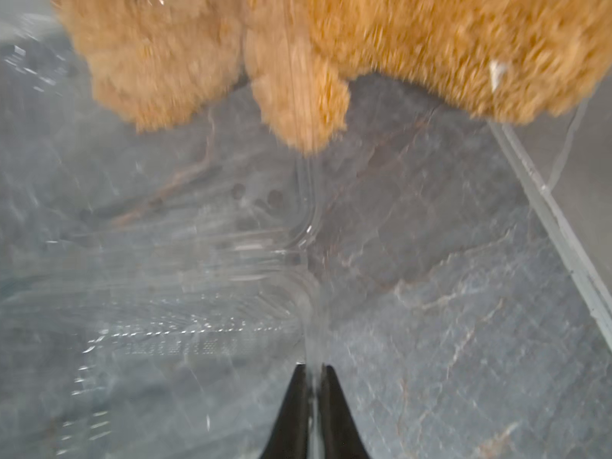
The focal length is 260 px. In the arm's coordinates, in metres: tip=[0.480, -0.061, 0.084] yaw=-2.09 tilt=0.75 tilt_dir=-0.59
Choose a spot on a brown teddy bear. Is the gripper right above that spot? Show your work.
Brown teddy bear: pixel (511, 59)
Spot straight below the gripper: (312, 349)
Offset right in the picture ≈ 0.095 m
Offset up in the picture ≈ 0.135 m
Picture right, in the arm's axes = (cos(yaw), sin(yaw)) = (cos(-2.09), sin(-2.09)) = (-0.496, -0.868)
Picture up, in the arm's axes = (-sin(yaw), cos(yaw)) = (0.868, -0.496)
Move = offset right × picture right + offset up × picture up = 0.095 × (-0.496, -0.868) + 0.135 × (0.868, -0.496) = (0.070, -0.149) m
New position = tip + move = (0.480, -0.061) + (0.070, -0.149) = (0.550, -0.210) m
Length of the move = √(0.070² + (-0.149)²) = 0.165 m
Lined up (within 0.02 m)? 0.165 ≥ 0.02, so no
